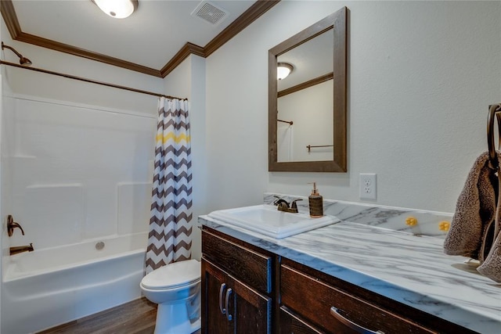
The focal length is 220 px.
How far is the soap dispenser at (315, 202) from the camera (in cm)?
118.7
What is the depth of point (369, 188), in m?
1.08
